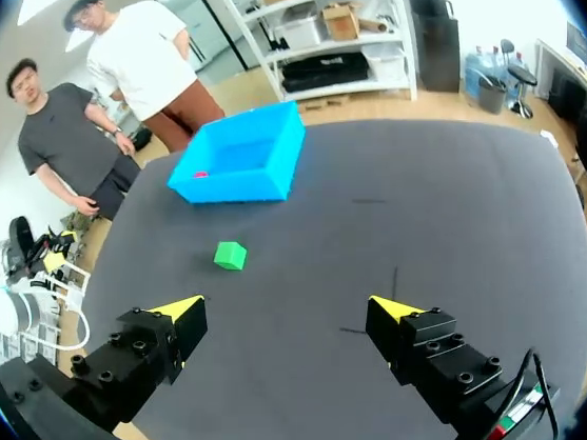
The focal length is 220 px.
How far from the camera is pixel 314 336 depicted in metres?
0.22

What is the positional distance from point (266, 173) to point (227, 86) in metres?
3.14

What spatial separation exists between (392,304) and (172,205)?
1.569 feet

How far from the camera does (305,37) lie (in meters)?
1.14

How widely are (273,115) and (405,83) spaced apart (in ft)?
4.90

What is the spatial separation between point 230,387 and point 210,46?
406.1 centimetres

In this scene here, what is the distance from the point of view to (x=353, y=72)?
54.47 inches

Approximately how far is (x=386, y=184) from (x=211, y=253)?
0.28 m

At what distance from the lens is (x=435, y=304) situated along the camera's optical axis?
7.30 inches

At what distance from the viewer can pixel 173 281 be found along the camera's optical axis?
33.4cm

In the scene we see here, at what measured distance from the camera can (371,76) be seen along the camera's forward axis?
1.42 meters

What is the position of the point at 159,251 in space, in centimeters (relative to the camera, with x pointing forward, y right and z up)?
(38.6, -26.7, -6.1)

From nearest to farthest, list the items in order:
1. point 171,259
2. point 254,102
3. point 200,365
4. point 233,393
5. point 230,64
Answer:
point 233,393
point 200,365
point 171,259
point 254,102
point 230,64

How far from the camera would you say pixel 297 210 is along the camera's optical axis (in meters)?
0.32

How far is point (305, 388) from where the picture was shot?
18.9 centimetres

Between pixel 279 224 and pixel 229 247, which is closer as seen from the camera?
pixel 229 247

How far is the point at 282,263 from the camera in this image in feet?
0.92

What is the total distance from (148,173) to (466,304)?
83.3 centimetres

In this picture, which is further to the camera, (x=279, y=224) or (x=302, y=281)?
(x=279, y=224)

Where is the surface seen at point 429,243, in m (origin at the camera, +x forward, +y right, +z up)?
(0.220, 0.155, -0.027)

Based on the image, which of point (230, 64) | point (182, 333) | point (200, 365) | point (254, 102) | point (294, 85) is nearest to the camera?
point (182, 333)

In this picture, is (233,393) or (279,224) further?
(279,224)

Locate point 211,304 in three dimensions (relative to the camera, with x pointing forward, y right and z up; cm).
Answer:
(28.8, -11.8, -12.1)
